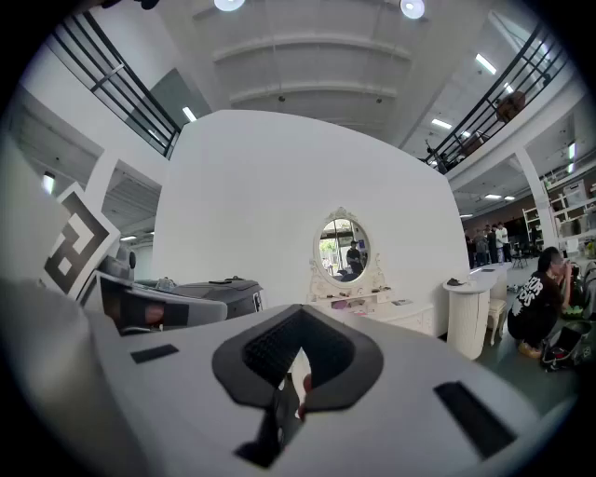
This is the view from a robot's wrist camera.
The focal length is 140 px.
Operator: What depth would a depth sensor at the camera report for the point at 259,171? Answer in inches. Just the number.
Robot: 50.7
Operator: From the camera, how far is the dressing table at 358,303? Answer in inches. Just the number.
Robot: 40.6
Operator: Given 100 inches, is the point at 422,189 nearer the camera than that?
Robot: yes
